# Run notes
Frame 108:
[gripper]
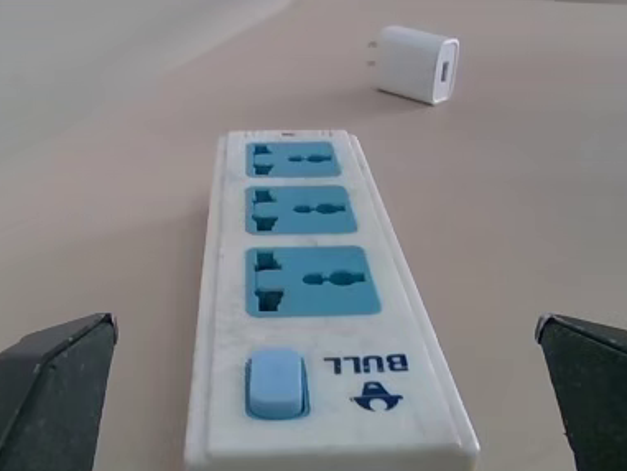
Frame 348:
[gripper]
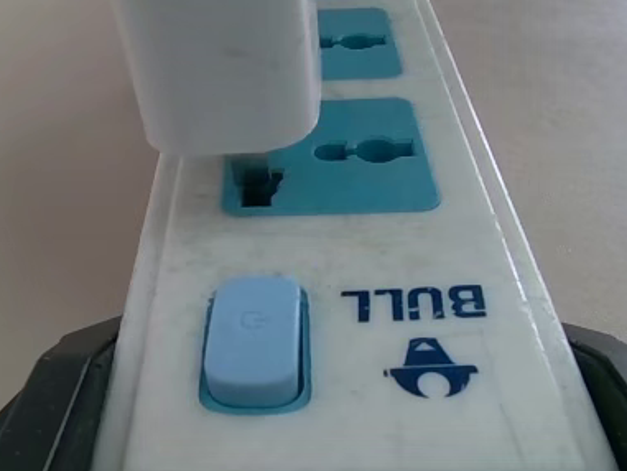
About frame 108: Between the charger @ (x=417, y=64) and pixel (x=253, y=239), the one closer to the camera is pixel (x=253, y=239).
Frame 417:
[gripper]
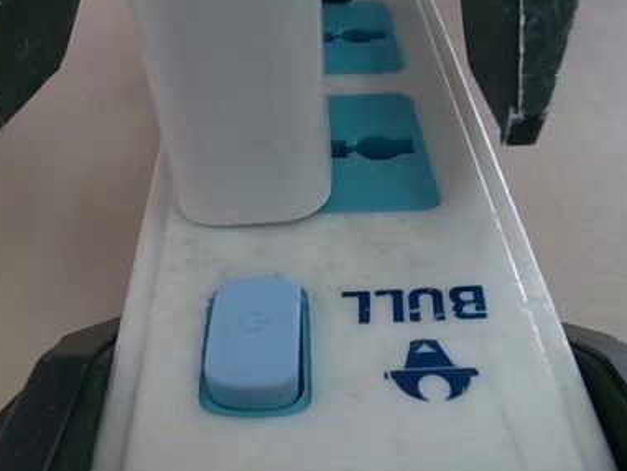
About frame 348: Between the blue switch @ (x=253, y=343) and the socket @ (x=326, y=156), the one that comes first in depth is the blue switch.
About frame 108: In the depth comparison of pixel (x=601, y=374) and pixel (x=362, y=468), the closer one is pixel (x=601, y=374).
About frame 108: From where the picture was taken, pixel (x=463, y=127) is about 379 mm away.
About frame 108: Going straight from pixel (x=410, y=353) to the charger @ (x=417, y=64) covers 284 mm.
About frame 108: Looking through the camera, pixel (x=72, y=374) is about 79 mm away.
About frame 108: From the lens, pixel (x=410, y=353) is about 142 mm away.
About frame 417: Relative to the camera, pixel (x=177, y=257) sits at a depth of 89 mm.
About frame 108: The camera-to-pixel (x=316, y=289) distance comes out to 163 mm.
